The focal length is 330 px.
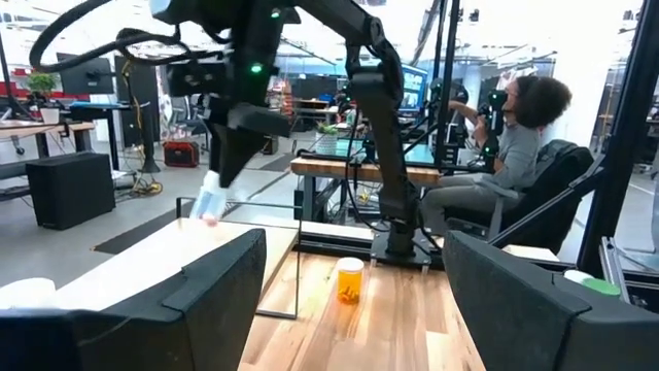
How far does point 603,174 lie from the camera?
2.050 feet

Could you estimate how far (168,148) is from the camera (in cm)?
509.3

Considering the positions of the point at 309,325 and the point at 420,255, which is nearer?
the point at 309,325

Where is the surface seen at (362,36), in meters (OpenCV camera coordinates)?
(0.039, -0.187, 0.411)

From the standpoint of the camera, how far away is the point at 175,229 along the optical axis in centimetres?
51.8

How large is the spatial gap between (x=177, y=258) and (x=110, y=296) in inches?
3.89

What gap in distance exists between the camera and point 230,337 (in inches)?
3.03

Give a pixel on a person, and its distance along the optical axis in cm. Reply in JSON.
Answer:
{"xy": [515, 145], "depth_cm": 168.9}

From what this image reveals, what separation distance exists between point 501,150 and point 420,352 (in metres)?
1.54

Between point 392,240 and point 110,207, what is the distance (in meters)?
3.55

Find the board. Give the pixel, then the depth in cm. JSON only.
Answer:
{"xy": [175, 258], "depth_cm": 43.1}

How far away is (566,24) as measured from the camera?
3.59 meters

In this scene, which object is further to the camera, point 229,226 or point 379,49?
point 229,226

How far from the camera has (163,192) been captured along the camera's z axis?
404.8 cm

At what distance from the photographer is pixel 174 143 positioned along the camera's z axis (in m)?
5.08

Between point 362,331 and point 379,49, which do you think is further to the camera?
point 362,331

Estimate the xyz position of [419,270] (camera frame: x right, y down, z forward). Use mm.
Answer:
(194, 182, 733)

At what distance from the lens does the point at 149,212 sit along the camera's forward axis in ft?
11.13

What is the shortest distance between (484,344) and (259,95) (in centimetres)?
30.9
